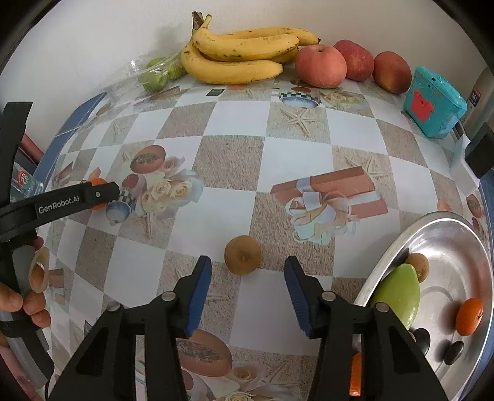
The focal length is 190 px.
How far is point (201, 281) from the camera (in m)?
0.09
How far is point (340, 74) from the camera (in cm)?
17.5
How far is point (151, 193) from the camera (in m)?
0.17
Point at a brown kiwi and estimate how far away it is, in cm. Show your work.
Position in the image: (243, 254)
Edges: (239, 236), (246, 274)
Size in pixels = sqrt((246 - 239)^2 + (274 - 236)^2) = 39 px
Real size: about 2.6 cm
Distance from the camera = focal length * real size / size in pixels = 190 * 2.6 / 39 = 12.7 cm
